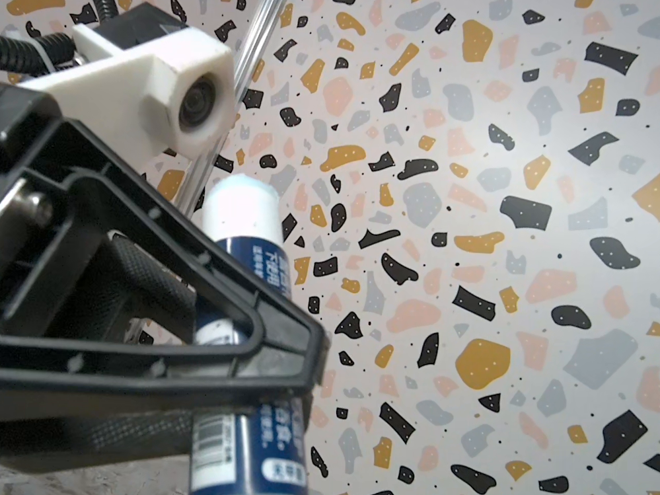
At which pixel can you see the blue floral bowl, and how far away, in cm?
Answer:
This image doesn't seem to have a blue floral bowl in it.
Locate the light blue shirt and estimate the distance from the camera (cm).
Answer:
I can't find the light blue shirt in this picture.
